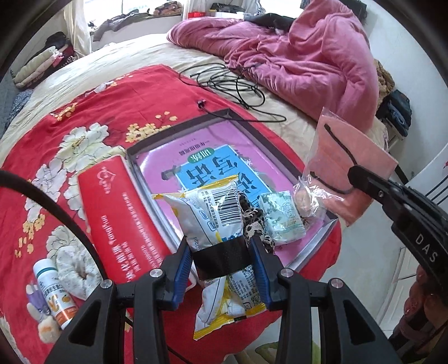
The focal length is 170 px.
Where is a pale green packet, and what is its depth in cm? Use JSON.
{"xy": [285, 228], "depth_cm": 22.6}
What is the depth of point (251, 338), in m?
0.183
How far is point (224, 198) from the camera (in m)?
0.107
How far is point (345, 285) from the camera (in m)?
0.059
